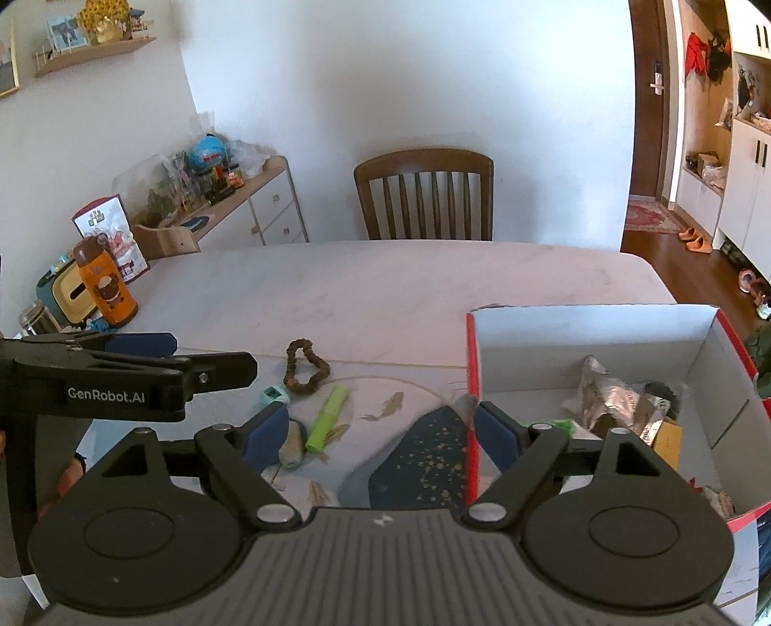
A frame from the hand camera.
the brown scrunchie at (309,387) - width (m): 0.053
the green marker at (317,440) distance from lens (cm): 34.2
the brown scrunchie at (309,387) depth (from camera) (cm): 40.5
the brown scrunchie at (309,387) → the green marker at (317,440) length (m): 0.078
